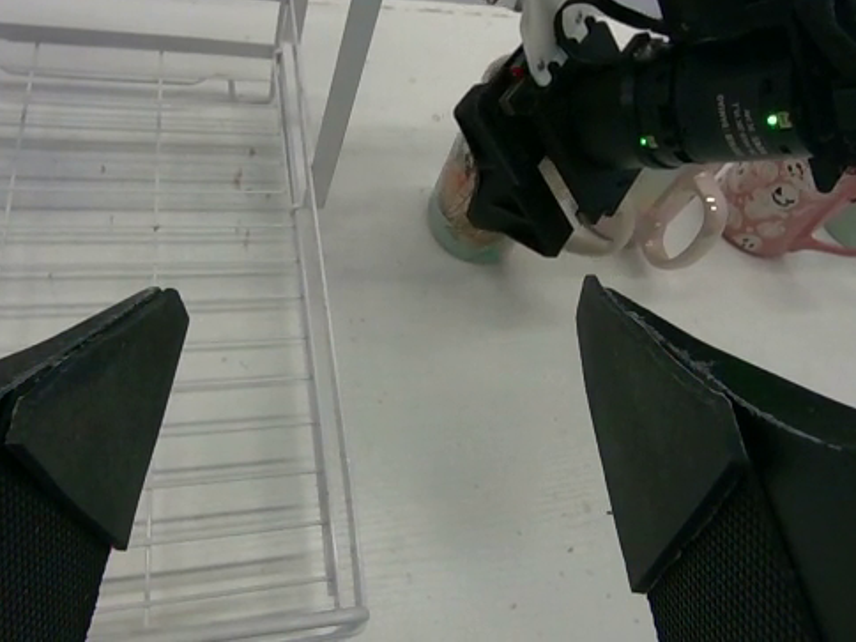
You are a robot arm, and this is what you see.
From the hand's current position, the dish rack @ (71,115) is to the left.
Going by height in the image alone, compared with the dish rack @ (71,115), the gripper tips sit lower.
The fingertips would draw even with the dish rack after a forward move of 32 cm.
